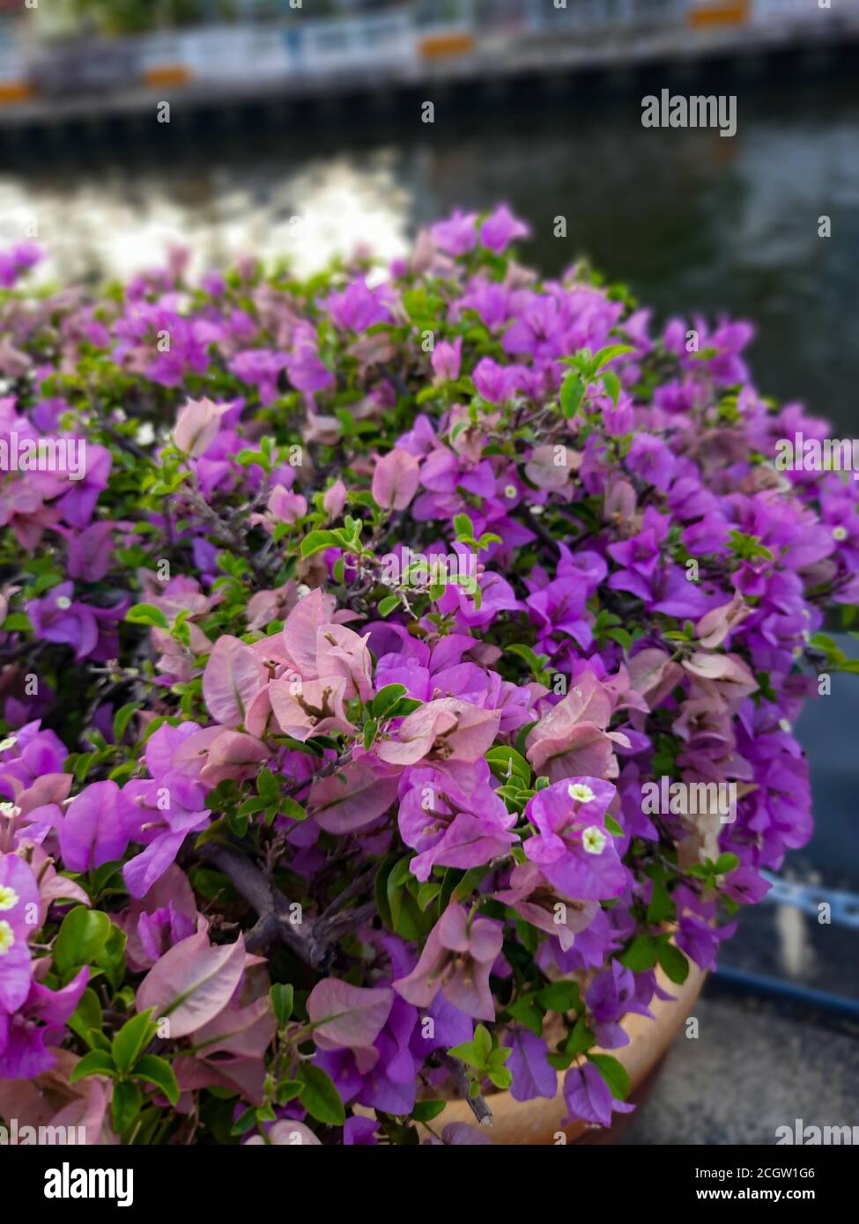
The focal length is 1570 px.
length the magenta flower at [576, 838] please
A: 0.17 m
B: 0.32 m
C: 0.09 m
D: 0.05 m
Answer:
D
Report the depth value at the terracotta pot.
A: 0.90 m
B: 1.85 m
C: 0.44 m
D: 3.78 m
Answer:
A
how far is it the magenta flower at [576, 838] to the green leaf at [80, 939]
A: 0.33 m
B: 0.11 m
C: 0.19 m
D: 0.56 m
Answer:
C
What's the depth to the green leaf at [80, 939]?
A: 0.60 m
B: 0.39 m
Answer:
A
